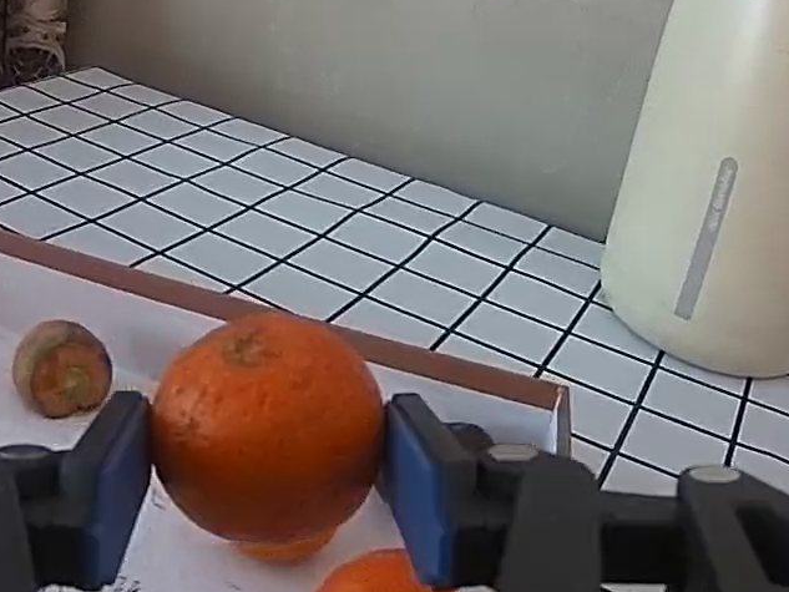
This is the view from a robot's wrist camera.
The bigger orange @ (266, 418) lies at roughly 0.132 meters from the camera.
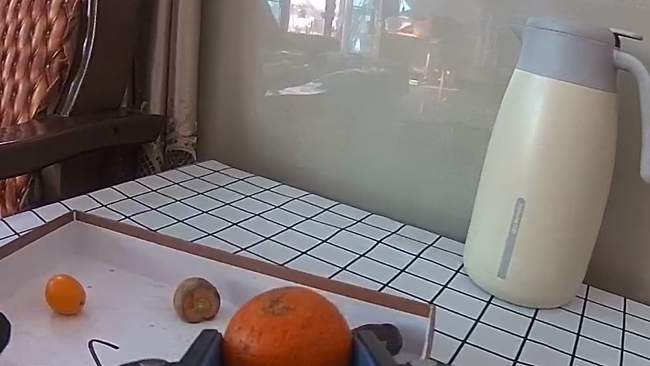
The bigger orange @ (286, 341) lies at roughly 0.133 meters from the camera.
